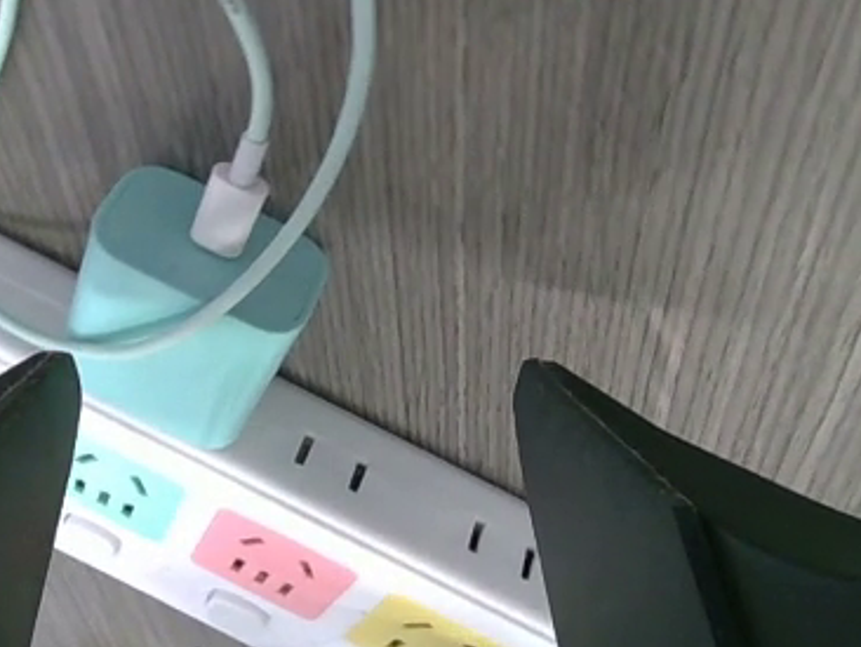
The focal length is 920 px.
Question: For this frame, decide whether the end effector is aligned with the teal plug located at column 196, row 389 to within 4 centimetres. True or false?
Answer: True.

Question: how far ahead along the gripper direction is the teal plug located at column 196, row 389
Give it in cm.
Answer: 1.3 centimetres.

